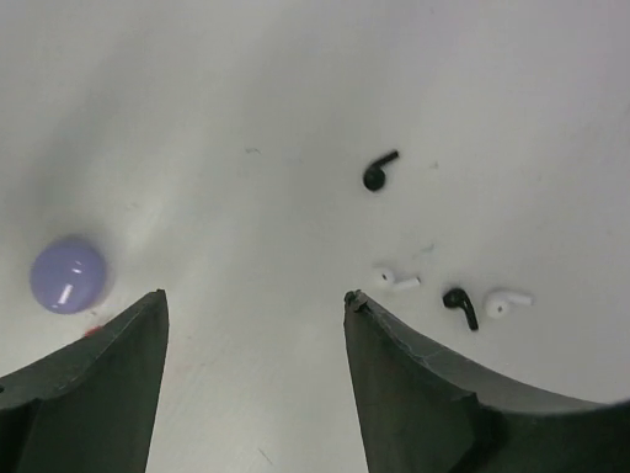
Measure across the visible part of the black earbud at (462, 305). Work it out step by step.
Actual size ≈ 2.6 cm
Opposite edges: (447, 292), (476, 318)
Size in pixels = sqrt((476 - 447)^2 + (318 - 292)^2) = 39 px
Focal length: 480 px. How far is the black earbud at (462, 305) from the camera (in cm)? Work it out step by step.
Distance from the camera = focal length * actual size / size in pixels = 480 * 2.6 / 39 = 32.0 cm
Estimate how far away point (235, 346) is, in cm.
33.2
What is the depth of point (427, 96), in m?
0.329
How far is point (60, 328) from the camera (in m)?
0.338
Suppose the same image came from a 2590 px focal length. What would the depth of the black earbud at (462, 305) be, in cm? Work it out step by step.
Distance from the camera = focal length * actual size / size in pixels = 2590 * 2.6 / 39 = 172.7 cm
